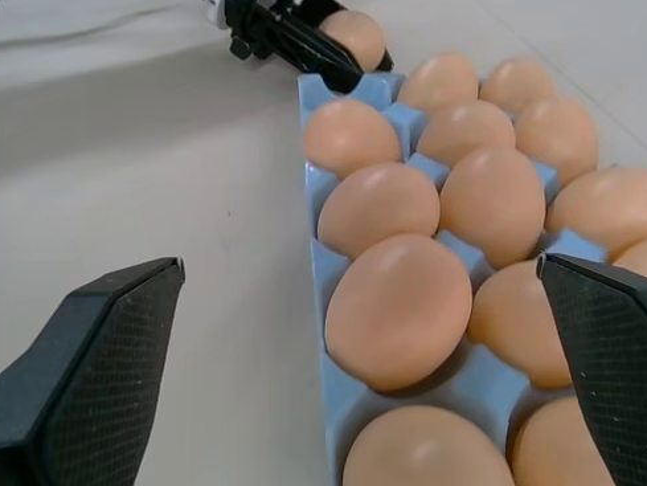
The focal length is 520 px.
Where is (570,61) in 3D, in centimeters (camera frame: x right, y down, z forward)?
(19.0, -14.0, 39.0)

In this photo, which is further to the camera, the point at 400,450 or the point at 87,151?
the point at 87,151

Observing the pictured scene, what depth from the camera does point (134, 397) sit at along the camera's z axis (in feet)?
0.260

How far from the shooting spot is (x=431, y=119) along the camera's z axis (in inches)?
9.41

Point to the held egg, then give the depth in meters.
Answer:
(352,35), 0.308 meters

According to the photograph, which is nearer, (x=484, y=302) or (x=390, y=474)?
(x=390, y=474)

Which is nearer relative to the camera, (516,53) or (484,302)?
(484,302)

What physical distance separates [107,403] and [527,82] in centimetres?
25.6

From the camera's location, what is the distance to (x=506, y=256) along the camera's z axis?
19.2cm

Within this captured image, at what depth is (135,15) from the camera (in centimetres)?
38.2

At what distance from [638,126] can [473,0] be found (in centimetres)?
21.7

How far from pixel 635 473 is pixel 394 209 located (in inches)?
4.79

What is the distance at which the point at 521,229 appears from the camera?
0.624 feet

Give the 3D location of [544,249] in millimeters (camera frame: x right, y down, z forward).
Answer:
(85, 3, 197)

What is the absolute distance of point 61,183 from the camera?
26.0 centimetres

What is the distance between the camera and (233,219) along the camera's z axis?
0.249 m

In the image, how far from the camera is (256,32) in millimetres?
308

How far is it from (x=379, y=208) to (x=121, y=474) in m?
0.128
